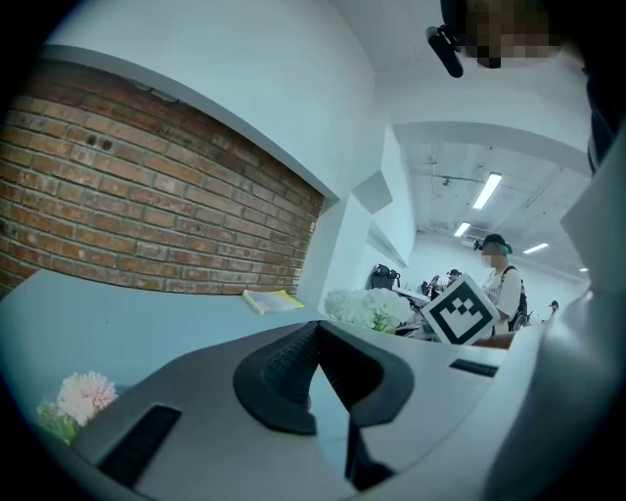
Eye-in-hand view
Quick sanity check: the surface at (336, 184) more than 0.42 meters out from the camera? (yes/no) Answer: Yes
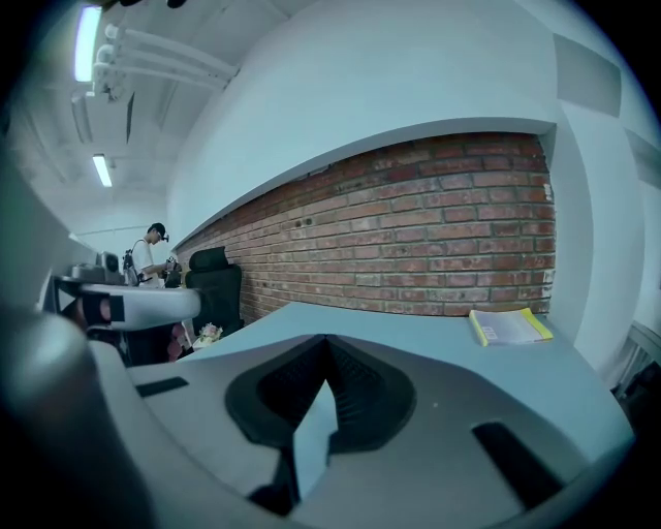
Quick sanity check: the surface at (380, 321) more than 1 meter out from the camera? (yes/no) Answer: No
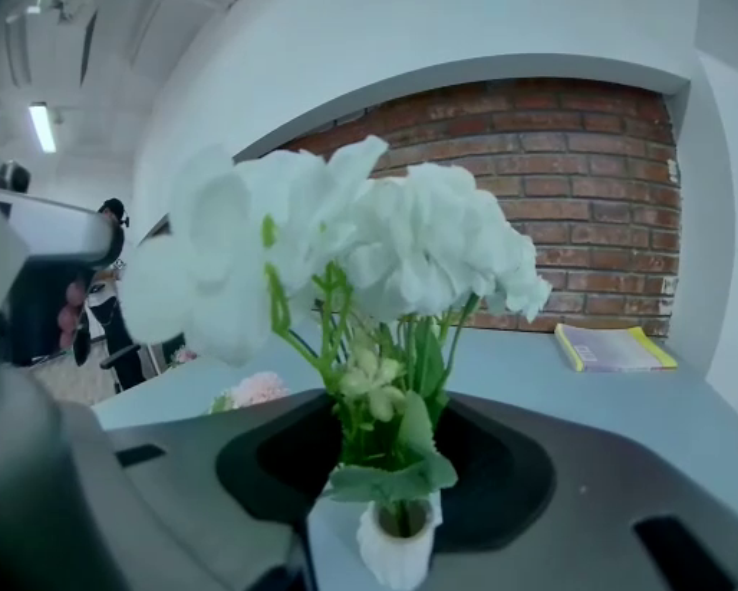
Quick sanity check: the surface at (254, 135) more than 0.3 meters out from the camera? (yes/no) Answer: Yes
